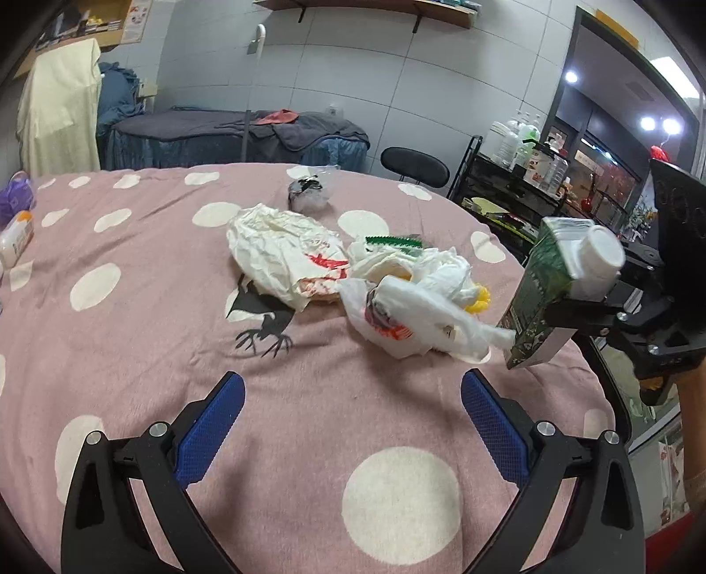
The estimated depth of the point at (299, 107) from the camera is 1262 mm.
The point at (384, 137) lies at roughly 1209 mm from the camera.
The point at (415, 380) is at a depth of 182 mm.
